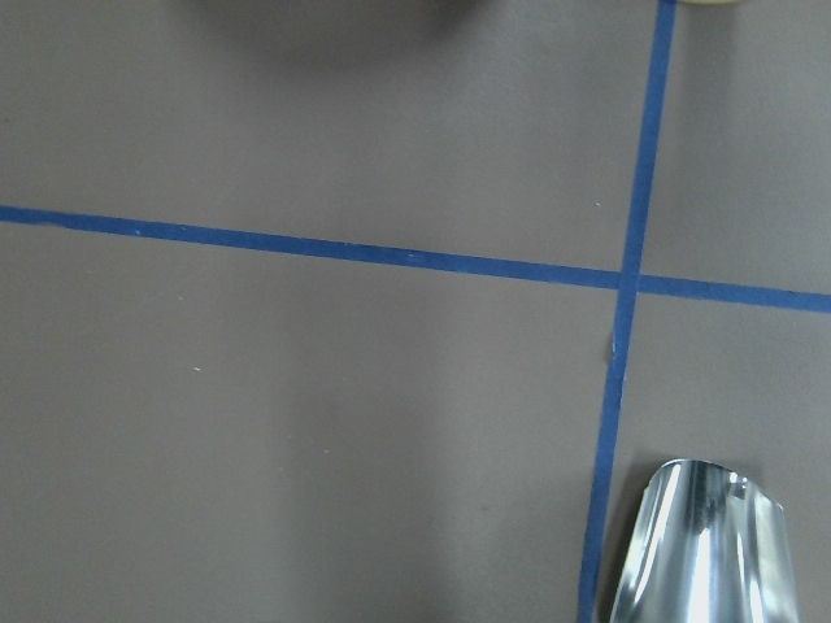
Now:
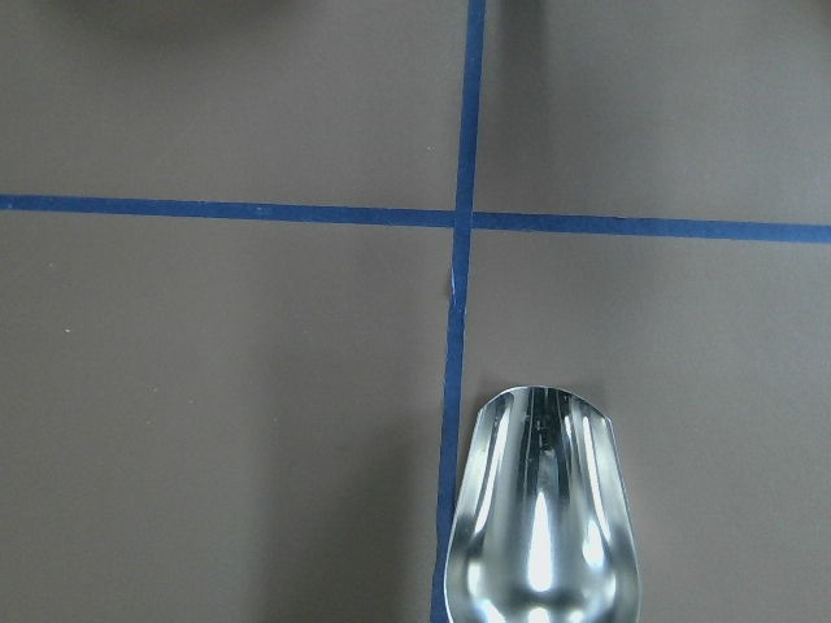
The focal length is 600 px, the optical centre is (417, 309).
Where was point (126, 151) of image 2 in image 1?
[268, 182]
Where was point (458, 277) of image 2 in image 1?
[620, 342]
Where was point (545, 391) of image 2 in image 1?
[708, 465]
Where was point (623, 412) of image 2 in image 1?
[782, 491]
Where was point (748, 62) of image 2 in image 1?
out of view
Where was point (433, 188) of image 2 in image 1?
[598, 247]
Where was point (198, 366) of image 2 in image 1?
[337, 415]
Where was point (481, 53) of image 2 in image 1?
[660, 106]
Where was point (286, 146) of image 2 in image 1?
[443, 190]
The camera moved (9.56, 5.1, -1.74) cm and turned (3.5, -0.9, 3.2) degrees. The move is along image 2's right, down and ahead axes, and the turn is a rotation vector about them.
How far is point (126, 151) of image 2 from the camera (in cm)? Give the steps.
In image 1: (268, 182)
Lens distortion: small
Corrected for the turn = (268, 182) rotated by (-3.5, 0.9, -3.2) degrees = (274, 228)
Disparity in x = 274 - 126 = 148 px
Pixels from centre = 274 - 417 = -143 px
Depth = (focal length * move right - pixels from centre * move ahead) / disparity = (600 * 9.56 - (-143) * (-1.74)) / 148 = (5736 - 248.82) / 148 = 5487.18 / 148 = 37.1 cm
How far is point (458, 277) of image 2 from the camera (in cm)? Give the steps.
In image 1: (620, 342)
Lens distortion: small
Corrected for the turn = (620, 342) rotated by (-3.5, 0.9, -3.2) degrees = (634, 367)
Disparity in x = 634 - 458 = 176 px
Pixels from centre = 634 - 417 = 217 px
Depth = (focal length * move right - pixels from centre * move ahead) / disparity = (600 * 9.56 - 217 * (-1.74)) / 176 = (5736 - (-377.58)) / 176 = 6113.58 / 176 = 34.7 cm
